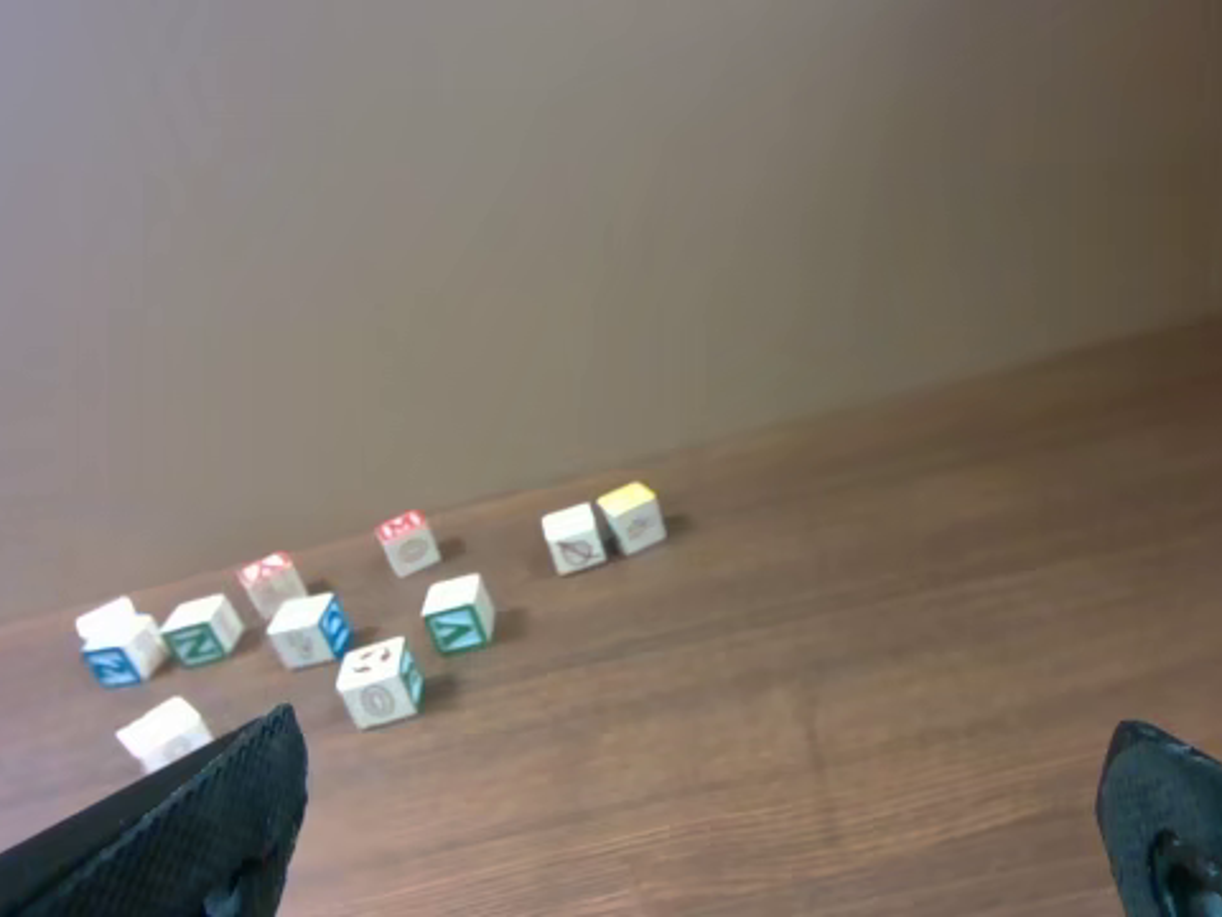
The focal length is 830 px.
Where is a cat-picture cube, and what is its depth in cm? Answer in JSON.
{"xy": [571, 523], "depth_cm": 50.7}
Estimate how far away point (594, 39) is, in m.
0.519
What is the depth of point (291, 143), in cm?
52.0
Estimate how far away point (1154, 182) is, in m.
0.606
